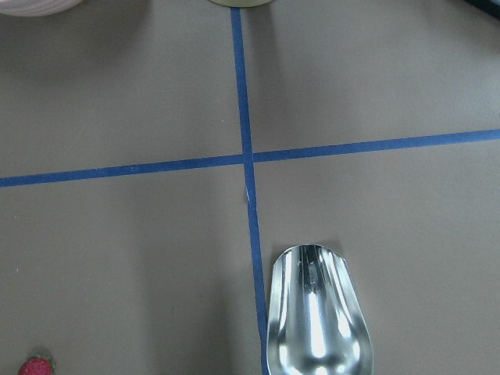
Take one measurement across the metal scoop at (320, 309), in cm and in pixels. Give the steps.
Physical span: about 9.0 cm
Opposite edges: (268, 309), (361, 309)
Apparent span = 361 - 268 = 93 px
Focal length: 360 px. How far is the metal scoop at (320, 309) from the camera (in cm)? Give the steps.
Distance = focal length * physical span / apparent span = 360 * 9.0 / 93 = 34.8 cm
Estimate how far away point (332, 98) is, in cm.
37.0
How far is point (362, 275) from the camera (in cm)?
36.8
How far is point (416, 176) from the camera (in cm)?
36.5
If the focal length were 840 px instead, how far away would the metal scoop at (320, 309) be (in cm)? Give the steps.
Distance = focal length * physical span / apparent span = 840 * 9.0 / 93 = 81.3 cm
